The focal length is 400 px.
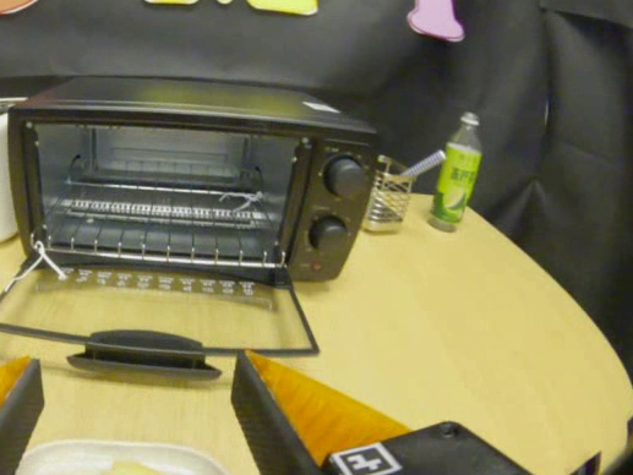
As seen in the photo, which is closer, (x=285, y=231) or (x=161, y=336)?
(x=161, y=336)

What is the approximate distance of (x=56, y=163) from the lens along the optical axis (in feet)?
1.101

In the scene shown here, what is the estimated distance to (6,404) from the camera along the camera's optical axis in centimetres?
8.1

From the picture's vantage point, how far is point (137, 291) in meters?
0.348

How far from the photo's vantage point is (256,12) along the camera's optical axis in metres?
0.671

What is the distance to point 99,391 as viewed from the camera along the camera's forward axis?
239mm

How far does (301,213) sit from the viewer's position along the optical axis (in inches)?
14.38

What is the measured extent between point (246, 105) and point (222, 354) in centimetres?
24.9

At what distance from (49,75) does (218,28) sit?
0.348m

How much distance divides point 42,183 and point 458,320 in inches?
18.20

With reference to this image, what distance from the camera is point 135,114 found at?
0.282 meters

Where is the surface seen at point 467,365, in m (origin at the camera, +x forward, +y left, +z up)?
(0.364, -0.164, -0.139)

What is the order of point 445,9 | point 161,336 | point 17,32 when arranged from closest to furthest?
1. point 161,336
2. point 17,32
3. point 445,9

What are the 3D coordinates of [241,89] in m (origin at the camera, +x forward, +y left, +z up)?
(0.456, 0.080, 0.206)

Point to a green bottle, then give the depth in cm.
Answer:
(456, 187), 61.6 cm

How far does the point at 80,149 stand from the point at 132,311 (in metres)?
0.262

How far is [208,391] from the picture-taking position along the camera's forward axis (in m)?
0.273

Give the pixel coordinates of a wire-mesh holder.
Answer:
(388, 197)

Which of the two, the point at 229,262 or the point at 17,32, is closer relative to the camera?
the point at 229,262
